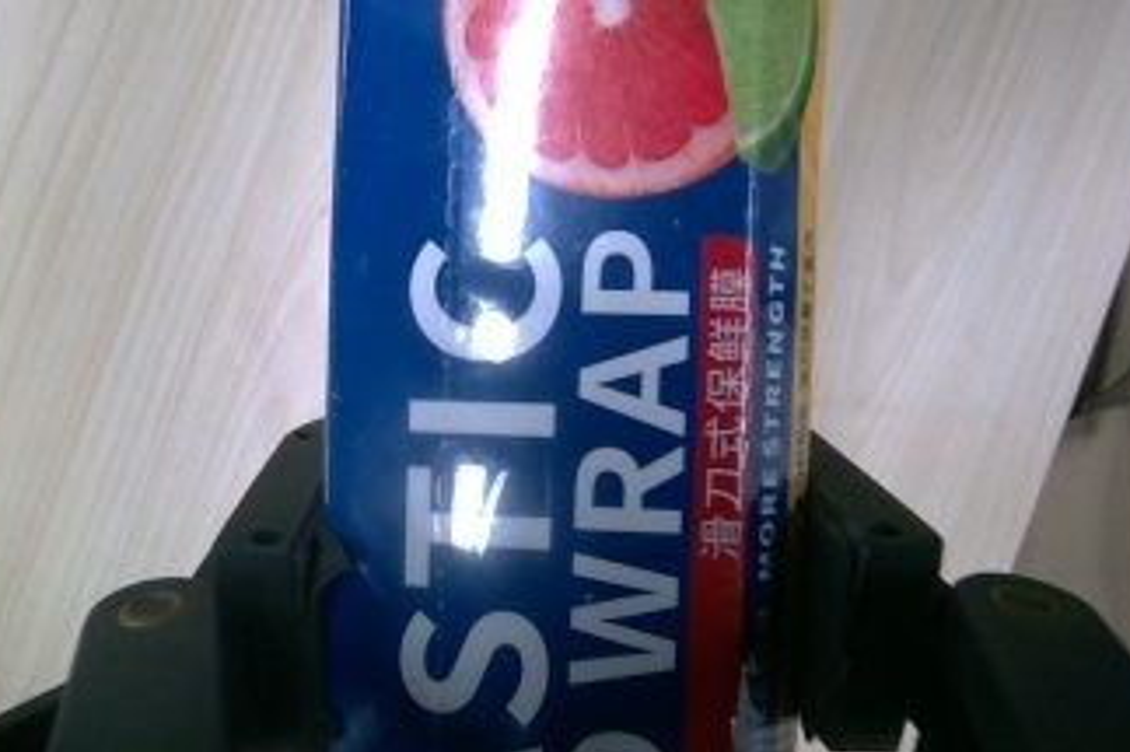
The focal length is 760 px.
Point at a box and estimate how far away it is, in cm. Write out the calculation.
Location: (578, 141)
Opposite edges: (331, 412), (803, 426)
Span in pixels = sqrt((803 - 331)**2 + (426 - 412)**2) = 472 px
True span ~ 4.6 cm
Distance from the camera = focal length * true span / span in pixels = 760 * 4.6 / 472 = 7.4 cm
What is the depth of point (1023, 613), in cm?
6.5
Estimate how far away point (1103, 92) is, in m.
0.255
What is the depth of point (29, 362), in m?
0.258
